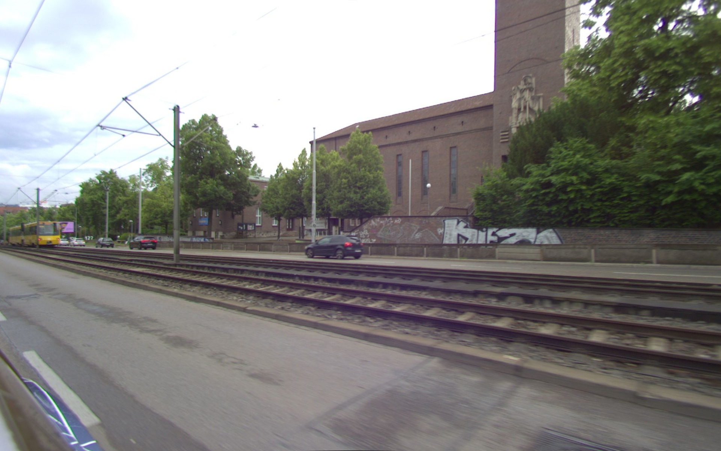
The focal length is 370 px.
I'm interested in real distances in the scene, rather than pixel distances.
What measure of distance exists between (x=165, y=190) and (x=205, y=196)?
28.0 m

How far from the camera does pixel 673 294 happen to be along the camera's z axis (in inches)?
282

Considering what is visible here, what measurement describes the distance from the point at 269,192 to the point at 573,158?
1437 inches

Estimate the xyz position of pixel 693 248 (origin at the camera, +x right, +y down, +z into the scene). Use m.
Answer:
(12.92, 0.90, 14.30)

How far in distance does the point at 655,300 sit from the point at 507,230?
13.9 metres

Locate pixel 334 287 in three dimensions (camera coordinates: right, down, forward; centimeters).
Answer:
(-57, 174, 1059)

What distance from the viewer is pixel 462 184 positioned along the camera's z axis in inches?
1975

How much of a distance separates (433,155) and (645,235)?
37.5 meters

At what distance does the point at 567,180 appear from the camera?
18259 millimetres

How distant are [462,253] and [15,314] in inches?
714

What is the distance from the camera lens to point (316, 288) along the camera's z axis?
1063 cm

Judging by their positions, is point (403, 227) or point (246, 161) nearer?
point (403, 227)

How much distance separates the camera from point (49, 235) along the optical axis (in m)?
52.5

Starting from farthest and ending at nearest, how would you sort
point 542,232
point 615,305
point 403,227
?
point 403,227 → point 542,232 → point 615,305

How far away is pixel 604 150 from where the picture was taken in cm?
1886

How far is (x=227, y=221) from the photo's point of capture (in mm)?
52664

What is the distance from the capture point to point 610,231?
17712 mm

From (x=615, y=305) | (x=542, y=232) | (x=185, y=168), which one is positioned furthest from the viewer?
(x=185, y=168)

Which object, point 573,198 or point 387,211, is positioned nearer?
point 573,198

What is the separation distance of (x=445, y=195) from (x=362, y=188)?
1909cm

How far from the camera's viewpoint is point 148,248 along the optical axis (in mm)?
43206

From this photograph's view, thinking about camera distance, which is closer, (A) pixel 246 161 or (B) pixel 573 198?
(B) pixel 573 198

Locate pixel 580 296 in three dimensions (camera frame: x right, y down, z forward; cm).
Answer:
(464, 144, 771)
